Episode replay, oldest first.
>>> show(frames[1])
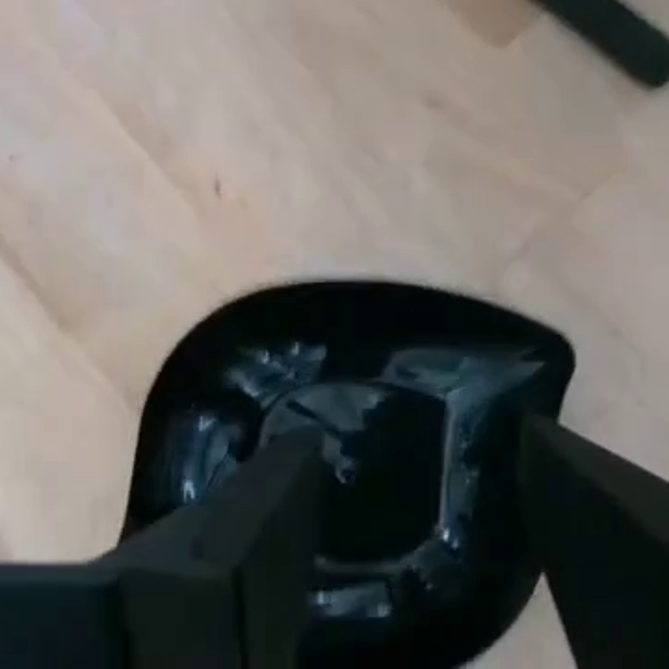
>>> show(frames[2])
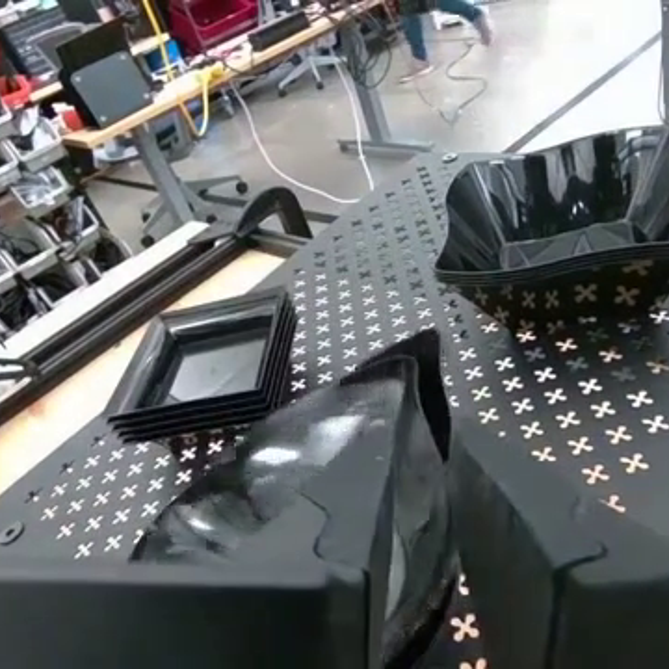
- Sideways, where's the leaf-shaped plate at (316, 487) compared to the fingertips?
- Left by 1.5 centimetres
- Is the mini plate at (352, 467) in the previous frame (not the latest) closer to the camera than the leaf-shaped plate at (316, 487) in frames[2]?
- No
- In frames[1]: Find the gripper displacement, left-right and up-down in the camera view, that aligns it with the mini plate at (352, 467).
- Left by 1.2 centimetres, then down by 2.3 centimetres
